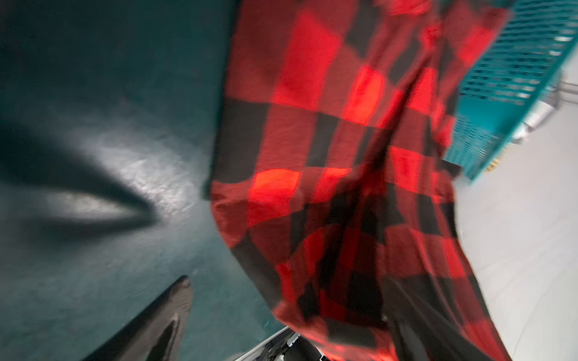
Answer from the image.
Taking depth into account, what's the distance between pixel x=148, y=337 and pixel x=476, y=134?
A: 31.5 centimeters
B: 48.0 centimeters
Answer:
B
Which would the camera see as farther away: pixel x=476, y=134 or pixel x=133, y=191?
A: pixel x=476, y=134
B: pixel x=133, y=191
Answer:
A
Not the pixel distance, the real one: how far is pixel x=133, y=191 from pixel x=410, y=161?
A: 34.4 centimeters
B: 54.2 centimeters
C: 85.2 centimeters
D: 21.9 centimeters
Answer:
D
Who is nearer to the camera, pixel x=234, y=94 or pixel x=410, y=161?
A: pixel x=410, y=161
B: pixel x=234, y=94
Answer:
B
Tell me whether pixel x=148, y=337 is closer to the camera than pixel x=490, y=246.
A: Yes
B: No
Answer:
A
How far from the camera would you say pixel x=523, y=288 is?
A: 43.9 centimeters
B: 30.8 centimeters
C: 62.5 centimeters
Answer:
A
